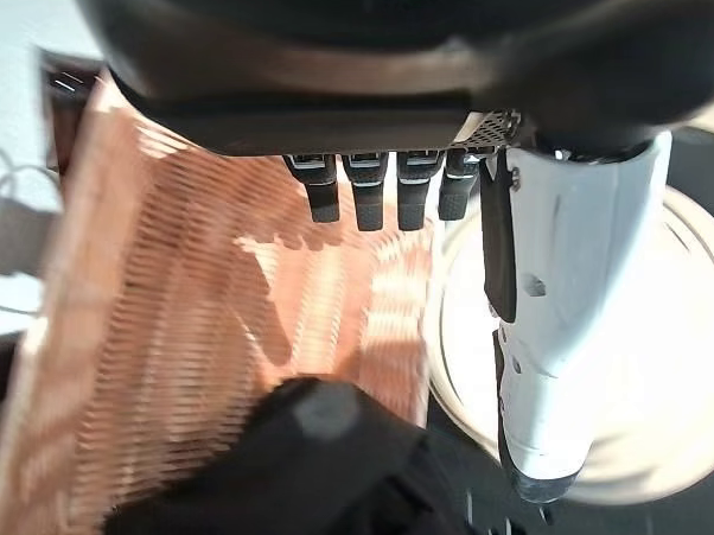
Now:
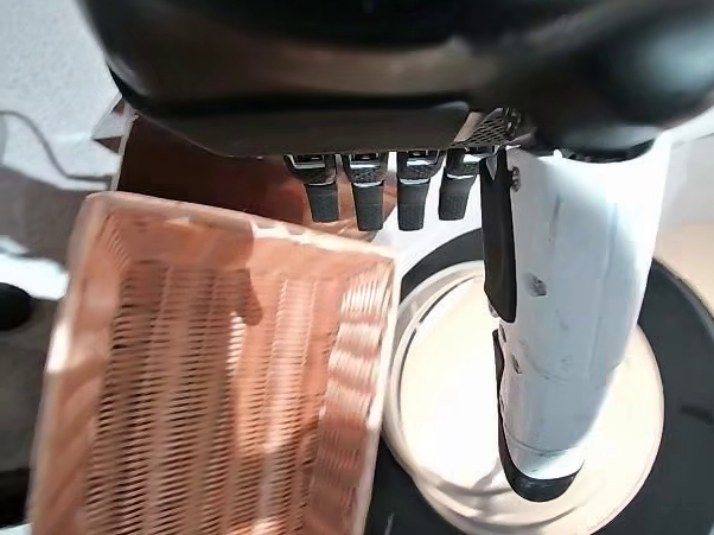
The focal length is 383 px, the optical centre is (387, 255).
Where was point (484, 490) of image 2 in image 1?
hidden
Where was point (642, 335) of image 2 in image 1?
out of view
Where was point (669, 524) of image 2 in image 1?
out of view
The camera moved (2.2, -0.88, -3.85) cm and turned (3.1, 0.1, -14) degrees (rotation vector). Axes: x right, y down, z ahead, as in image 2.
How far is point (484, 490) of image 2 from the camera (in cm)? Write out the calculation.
Match in image 1: hidden, so can't triangulate
Depth ≈ 32.4 cm
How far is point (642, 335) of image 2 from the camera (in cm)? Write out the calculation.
Match in image 1: out of view, so can't triangulate
Depth ≈ 29.6 cm
